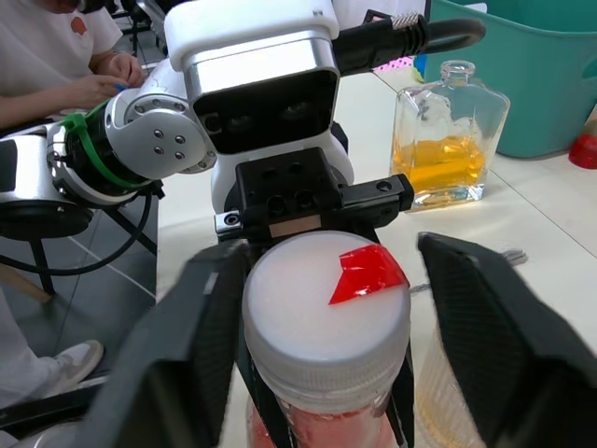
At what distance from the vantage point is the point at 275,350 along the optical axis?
0.081m

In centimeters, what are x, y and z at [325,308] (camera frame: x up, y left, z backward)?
(-2.1, -0.6, -8.6)

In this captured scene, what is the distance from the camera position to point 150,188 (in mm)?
309

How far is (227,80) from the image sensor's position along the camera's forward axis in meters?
0.092

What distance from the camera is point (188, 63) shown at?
96 mm

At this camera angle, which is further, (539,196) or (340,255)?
(539,196)

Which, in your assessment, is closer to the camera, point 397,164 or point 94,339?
point 397,164

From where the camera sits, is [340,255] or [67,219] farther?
[67,219]

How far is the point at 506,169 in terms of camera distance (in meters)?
0.450

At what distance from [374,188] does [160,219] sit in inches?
12.90

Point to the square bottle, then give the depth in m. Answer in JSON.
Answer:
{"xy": [449, 135], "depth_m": 0.356}

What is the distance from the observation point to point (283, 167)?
13.4 centimetres

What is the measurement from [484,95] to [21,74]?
3.274 ft

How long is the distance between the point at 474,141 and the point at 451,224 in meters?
0.087

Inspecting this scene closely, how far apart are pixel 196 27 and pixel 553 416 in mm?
113

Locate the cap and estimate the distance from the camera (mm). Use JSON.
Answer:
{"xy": [326, 304], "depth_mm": 87}

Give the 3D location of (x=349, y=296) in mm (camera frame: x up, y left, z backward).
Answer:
(-18, -12, -87)

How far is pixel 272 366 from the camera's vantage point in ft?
0.274

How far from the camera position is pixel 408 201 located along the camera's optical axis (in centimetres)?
13.8
